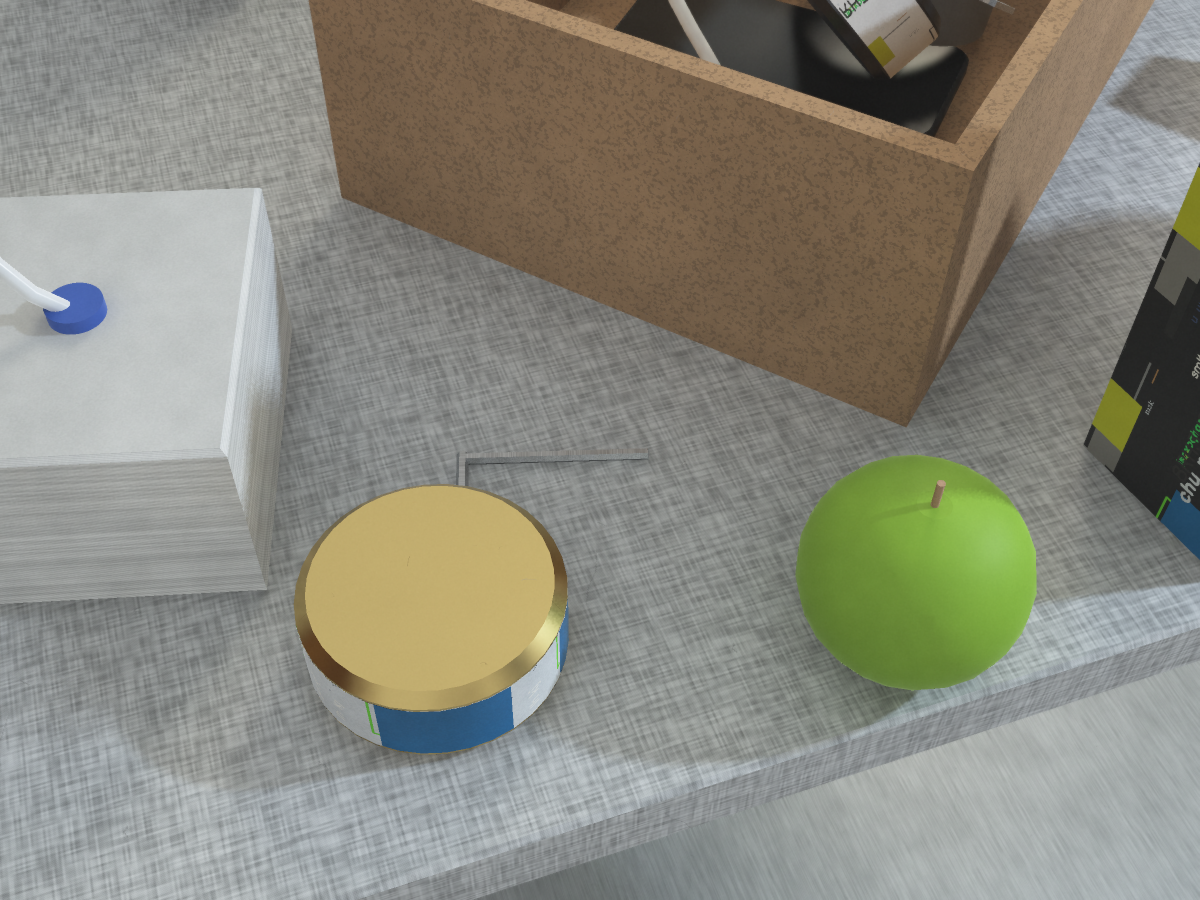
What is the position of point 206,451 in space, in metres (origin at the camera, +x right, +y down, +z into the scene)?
(-0.117, 0.000, 0.425)

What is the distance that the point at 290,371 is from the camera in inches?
21.49

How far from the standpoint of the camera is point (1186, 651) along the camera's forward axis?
0.488 meters

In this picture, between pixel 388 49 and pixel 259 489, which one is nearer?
pixel 259 489

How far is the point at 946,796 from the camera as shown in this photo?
1370 mm

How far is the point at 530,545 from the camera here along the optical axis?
450 millimetres

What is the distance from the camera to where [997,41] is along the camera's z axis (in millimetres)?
686

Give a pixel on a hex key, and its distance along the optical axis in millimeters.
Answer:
(542, 458), 515 millimeters

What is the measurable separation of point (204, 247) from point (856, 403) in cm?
24.2

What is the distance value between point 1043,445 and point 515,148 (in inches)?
8.87

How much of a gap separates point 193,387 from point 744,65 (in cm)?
33.1

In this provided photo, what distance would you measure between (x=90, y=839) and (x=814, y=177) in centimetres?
30.7

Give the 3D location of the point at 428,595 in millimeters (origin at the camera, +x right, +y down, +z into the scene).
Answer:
(-53, 45, 437)

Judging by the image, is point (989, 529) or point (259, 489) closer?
point (989, 529)

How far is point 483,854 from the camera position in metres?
0.421

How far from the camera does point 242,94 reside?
65.9cm

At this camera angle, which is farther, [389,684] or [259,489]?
[259,489]

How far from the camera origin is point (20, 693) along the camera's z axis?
45.4 centimetres
